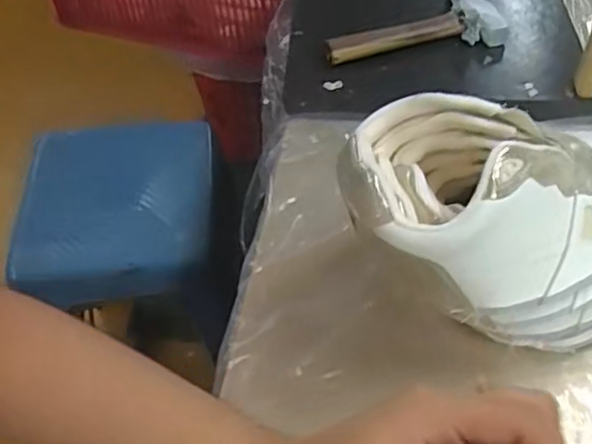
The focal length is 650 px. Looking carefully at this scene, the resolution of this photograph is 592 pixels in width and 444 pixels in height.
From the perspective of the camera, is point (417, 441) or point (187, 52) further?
point (187, 52)

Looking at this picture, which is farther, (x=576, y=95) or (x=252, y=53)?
(x=252, y=53)

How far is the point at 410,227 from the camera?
0.356 metres

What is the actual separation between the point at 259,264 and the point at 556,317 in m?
0.228

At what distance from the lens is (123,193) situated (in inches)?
36.63

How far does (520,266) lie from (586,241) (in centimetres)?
5.4

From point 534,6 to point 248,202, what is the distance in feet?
1.236

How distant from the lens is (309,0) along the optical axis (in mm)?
762

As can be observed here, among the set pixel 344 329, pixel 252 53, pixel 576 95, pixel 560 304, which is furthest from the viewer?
pixel 252 53

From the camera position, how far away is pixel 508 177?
0.345m

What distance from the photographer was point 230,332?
1.587ft

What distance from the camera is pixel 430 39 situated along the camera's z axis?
25.26 inches

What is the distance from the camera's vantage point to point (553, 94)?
1.937ft

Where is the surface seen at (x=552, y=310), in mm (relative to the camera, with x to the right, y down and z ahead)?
(151, 52, 379)

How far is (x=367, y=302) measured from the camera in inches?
19.44

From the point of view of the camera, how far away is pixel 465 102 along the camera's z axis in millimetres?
394

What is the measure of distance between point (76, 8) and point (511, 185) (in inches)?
46.71

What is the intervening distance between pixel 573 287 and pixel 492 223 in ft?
0.240

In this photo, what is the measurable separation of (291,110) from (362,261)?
0.184 meters

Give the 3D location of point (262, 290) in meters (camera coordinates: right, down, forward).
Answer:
(-0.026, 0.053, 0.508)

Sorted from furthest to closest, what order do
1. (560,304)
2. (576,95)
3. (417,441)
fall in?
(576,95) > (560,304) > (417,441)

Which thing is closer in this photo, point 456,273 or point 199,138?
point 456,273

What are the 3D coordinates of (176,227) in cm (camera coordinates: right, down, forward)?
(-16.5, 0.6, 91.1)
